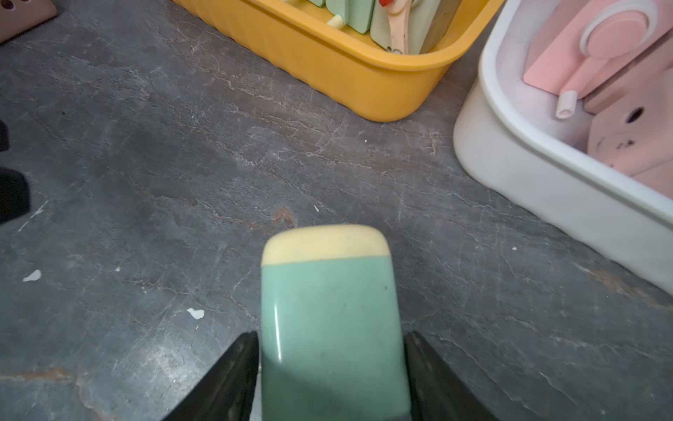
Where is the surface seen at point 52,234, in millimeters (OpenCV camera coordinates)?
(-202, 17, 171)

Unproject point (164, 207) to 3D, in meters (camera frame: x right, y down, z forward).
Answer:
(-0.126, -0.002, 0.180)

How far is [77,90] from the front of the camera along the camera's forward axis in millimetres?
215

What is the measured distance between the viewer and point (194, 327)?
6.02 inches

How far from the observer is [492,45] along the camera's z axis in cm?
14.0

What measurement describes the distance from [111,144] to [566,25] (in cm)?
37.2

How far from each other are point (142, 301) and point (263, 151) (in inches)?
5.15

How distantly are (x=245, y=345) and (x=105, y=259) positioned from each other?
0.15 metres

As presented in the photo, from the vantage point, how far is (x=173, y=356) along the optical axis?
0.483 ft

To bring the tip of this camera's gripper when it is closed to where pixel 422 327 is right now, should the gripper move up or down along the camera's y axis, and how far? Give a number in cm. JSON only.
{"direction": "down", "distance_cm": 2.3}

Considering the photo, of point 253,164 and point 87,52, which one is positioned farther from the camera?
point 87,52

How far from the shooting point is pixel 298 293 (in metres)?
0.09

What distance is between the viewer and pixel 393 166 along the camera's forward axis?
0.20 metres

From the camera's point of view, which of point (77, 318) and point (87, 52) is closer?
point (77, 318)

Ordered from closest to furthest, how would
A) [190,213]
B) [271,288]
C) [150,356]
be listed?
[271,288]
[150,356]
[190,213]

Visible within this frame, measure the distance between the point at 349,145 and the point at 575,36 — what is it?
186 mm

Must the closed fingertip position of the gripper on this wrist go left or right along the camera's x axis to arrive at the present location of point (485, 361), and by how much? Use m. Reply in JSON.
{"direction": "right", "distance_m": 0.100}

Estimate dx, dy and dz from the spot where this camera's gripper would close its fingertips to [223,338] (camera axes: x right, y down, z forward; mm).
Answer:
(-69, 27, 56)

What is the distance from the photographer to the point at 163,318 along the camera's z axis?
15.4 centimetres

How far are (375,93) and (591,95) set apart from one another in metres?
0.20

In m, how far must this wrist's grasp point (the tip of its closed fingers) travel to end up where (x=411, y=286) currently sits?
0.09

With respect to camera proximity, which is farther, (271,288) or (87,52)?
(87,52)

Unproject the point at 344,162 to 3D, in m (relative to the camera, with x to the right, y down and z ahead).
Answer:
(0.012, -0.037, 0.196)

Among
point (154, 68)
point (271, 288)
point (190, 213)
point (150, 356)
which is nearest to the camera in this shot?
point (271, 288)

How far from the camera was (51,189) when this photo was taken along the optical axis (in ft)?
0.60

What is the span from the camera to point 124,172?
7.43 inches

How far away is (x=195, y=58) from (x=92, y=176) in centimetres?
13.5
